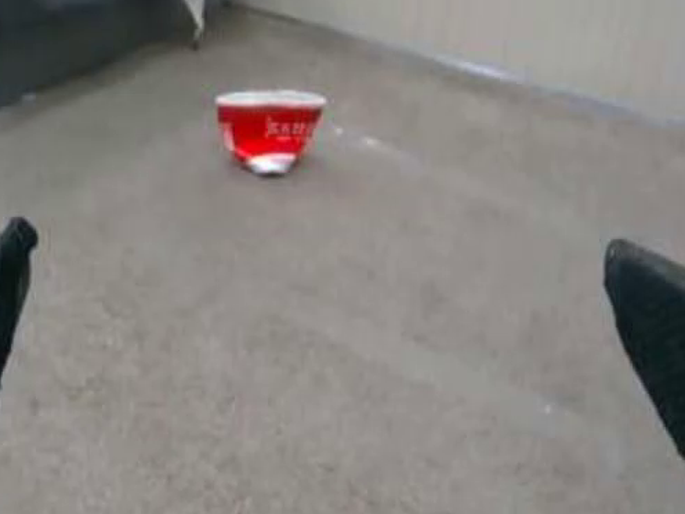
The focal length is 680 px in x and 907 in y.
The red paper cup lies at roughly 37.5 in from the camera.
